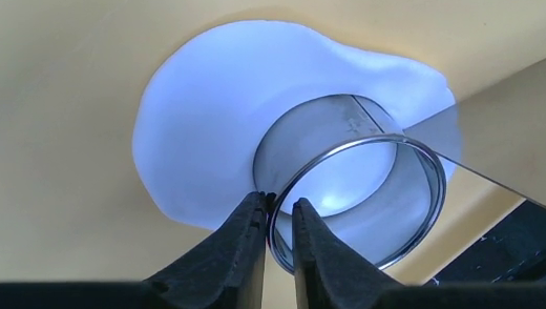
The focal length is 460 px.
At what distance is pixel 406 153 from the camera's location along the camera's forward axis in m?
0.16

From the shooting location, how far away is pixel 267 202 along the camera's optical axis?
0.475 feet

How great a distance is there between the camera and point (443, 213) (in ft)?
0.68

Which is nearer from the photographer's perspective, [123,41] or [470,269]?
[123,41]

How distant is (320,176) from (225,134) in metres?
0.04

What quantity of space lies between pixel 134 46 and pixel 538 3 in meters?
0.14

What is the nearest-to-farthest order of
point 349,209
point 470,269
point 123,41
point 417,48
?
point 123,41
point 417,48
point 349,209
point 470,269

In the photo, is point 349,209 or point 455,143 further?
point 349,209

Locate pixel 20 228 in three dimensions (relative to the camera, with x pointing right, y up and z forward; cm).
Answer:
(-8.6, -2.5, 15.6)

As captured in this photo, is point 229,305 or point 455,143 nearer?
point 229,305

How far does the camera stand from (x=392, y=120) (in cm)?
15.8

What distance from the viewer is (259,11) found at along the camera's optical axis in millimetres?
134

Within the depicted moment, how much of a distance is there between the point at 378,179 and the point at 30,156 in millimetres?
121

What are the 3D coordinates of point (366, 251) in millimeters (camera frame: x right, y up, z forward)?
(35, -36, 170)

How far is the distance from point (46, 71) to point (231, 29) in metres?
0.05

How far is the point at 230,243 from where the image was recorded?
101mm

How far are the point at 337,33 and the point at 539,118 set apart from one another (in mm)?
73

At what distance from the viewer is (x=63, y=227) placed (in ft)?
0.53

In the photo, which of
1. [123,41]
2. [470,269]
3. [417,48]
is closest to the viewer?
[123,41]

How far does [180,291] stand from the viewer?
0.07 metres

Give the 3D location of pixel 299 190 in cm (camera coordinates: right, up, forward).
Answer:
(1.0, -1.3, 16.8)

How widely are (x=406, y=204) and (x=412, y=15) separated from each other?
67mm

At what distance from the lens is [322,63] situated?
0.14 metres
